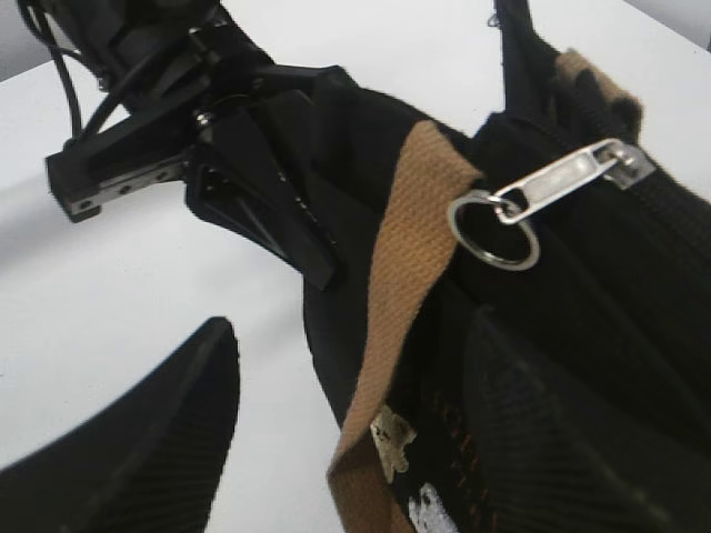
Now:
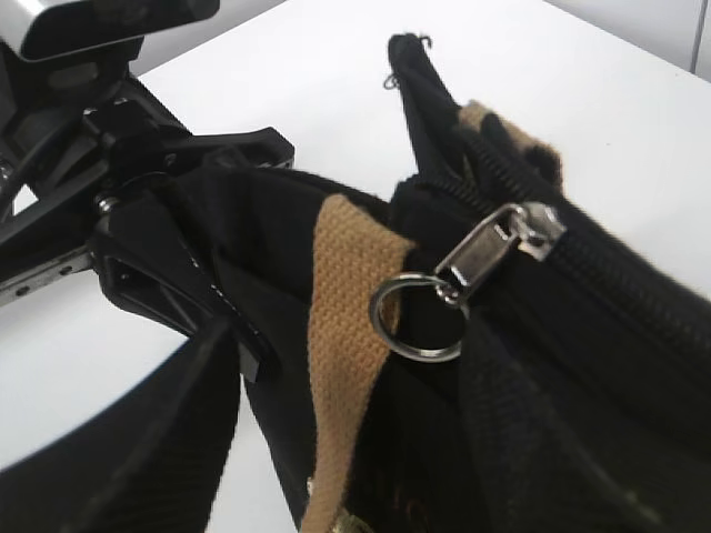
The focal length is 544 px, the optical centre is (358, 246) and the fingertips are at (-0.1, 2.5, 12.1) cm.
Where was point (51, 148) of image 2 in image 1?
[159, 61]
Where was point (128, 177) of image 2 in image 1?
[221, 95]
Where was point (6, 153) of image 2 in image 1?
[109, 65]
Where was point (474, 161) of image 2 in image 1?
[565, 103]
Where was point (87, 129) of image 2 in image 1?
[193, 46]
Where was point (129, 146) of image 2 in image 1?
[230, 65]
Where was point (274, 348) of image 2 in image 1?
[346, 257]
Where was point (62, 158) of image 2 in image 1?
[165, 72]
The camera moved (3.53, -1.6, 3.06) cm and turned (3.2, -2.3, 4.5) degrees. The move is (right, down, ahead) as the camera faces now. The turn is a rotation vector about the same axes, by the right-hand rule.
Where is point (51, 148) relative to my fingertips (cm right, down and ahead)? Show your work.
In image 1: (159, 61)
Lens distortion: small
Corrected for the turn = (159, 61) rotated by (-3.2, 2.3, -4.5) degrees = (174, 111)
Shift in x = 174 - 51 = 123 px
Pixels from centre = 174 - 358 = -184 px
Depth = (focal length * move right - pixels from centre * move ahead) / shift = (544 * 3.53 - (-184) * 3.06) / 123 = (1920.32 - (-563.04)) / 123 = 2483.36 / 123 = 20.2 cm
Right of the camera = (x - centre x) * depth / focal length = (51 - 358) * 20.2 / 544 = -11.4 cm
Down from the camera = (y - centre y) * depth / focal length = (148 - 246) * 20.2 / 544 = -3.6 cm
Offset = (right, down, depth) - fingertips = (-11.4, -3.6, 20.2) - (-0.1, 2.5, 12.1) = (-11.3, -6.1, 8.1) cm
Is that point where the fingertips would close? no
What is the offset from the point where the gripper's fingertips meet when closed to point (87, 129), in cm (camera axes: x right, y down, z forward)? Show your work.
In image 1: (193, 46)
Lens distortion: small
Corrected for the turn = (193, 46) rotated by (-3.2, 2.3, -4.5) degrees = (206, 94)
Shift in x = 206 - 87 = 119 px
Pixels from centre = 206 - 358 = -152 px
Depth = (focal length * move right - pixels from centre * move ahead) / shift = (544 * 3.53 - (-152) * 3.06) / 119 = (1920.32 - (-465.12)) / 119 = 2385.44 / 119 = 20.0 cm
Right of the camera = (x - centre x) * depth / focal length = (87 - 358) * 20.0 / 544 = -10.0 cm
Down from the camera = (y - centre y) * depth / focal length = (129 - 246) * 20.0 / 544 = -4.3 cm
Offset = (right, down, depth) - fingertips = (-10.0, -4.3, 20.0) - (-0.1, 2.5, 12.1) = (-9.9, -6.8, 7.9) cm
Is that point where the fingertips would close? no
